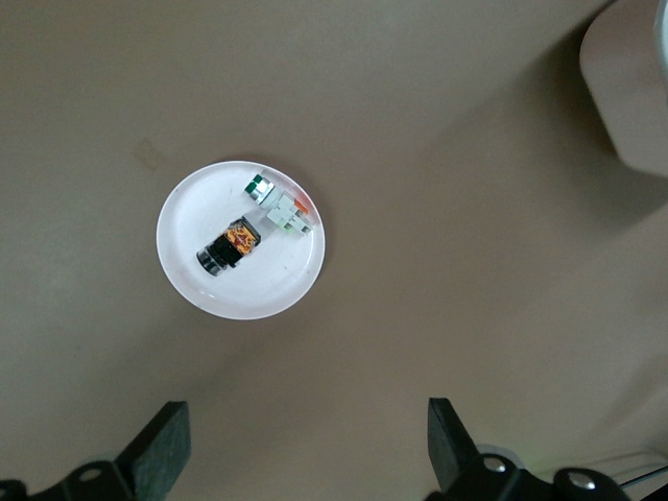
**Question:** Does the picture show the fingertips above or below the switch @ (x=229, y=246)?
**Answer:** below

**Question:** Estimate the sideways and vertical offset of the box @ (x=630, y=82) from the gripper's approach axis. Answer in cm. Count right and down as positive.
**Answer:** [28, -20]

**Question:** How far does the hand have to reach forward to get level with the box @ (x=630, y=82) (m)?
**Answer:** 0.23

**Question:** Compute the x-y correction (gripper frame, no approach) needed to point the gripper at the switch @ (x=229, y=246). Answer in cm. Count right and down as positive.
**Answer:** [-11, -5]

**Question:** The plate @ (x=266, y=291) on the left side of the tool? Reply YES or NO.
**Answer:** YES

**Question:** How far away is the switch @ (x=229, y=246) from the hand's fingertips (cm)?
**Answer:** 31

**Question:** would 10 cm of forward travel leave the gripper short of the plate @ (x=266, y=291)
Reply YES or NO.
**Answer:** YES

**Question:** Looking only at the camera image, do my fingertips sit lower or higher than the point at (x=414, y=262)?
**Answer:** lower

